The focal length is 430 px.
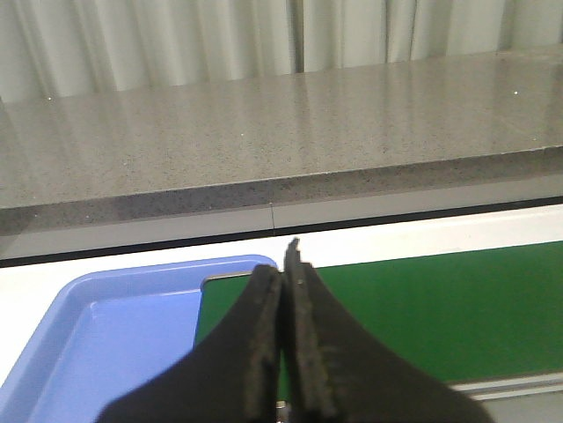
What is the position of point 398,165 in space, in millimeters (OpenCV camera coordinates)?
(162, -40, 602)

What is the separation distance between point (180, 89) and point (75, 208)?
589 millimetres

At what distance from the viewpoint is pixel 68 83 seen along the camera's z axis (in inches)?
44.14

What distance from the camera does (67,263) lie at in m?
0.626

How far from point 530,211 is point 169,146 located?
0.580 m

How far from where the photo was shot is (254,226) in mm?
637

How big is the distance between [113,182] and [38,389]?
0.959 feet

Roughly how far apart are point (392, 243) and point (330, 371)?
55.9cm

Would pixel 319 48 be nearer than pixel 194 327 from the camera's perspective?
No

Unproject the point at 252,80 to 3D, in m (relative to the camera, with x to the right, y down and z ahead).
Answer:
(-0.076, -0.294, 1.129)

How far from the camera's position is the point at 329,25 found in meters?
1.116

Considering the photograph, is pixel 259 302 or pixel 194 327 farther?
pixel 194 327

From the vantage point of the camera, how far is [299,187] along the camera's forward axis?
0.606 meters

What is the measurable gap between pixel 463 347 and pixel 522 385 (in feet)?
0.155

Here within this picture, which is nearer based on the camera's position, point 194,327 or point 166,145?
point 194,327

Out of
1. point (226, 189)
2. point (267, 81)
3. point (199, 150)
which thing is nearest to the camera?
point (226, 189)

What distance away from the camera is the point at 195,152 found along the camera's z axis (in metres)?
0.714

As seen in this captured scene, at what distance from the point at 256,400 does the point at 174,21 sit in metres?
1.126

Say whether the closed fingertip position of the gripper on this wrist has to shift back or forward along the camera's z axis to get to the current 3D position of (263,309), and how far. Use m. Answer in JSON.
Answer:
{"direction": "back", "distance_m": 0.030}

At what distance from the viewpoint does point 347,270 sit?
1.449ft

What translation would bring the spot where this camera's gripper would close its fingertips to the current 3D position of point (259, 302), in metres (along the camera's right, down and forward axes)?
(-0.004, -0.011, -0.027)

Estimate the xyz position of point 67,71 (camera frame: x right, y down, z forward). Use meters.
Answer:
(-0.545, -0.309, 1.111)

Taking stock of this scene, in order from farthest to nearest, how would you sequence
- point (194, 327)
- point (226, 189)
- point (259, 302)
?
point (226, 189), point (194, 327), point (259, 302)

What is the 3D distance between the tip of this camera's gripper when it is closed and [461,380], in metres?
0.268

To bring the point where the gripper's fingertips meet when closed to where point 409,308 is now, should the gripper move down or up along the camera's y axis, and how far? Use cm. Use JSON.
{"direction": "down", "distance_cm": 6.9}

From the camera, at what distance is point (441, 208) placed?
0.644 metres

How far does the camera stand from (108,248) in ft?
2.085
